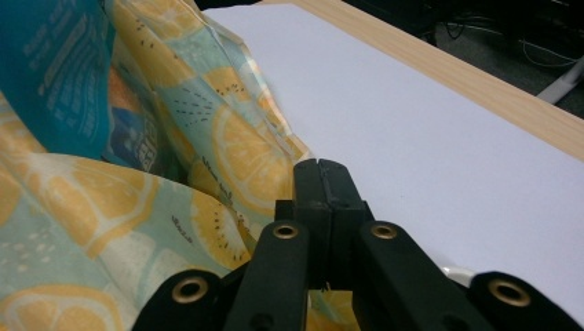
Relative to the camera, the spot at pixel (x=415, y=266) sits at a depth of 2.3 inches.
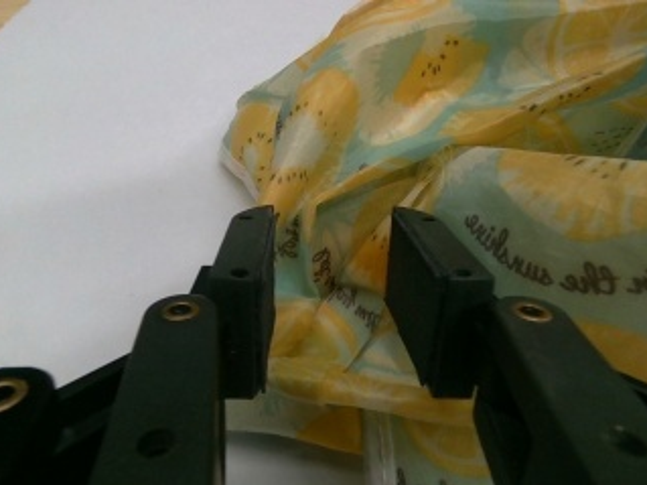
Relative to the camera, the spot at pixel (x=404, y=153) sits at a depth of 5.1 inches.
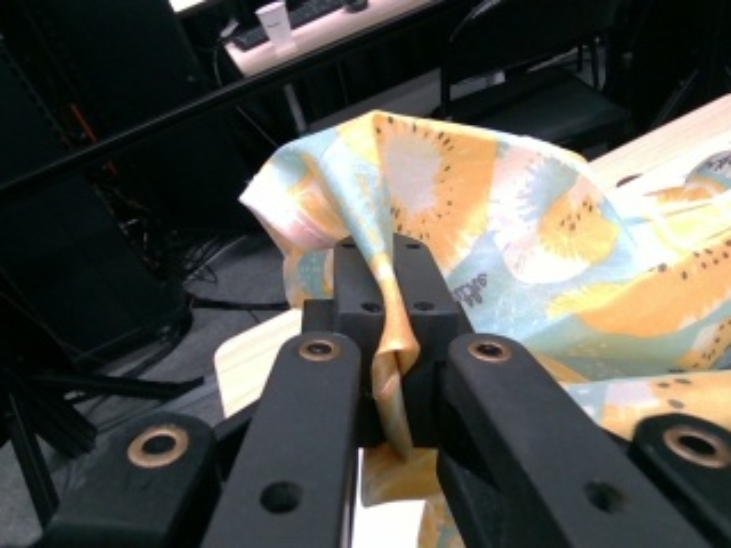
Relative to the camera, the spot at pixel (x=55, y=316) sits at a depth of 54.8 inches.
